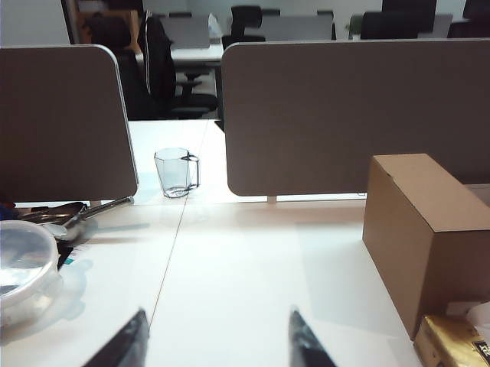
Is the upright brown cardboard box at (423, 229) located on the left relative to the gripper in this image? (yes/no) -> no
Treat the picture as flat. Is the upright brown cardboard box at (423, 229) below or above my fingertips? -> above
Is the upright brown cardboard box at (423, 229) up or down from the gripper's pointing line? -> down
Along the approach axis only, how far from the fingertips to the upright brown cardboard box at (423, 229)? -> 28 cm
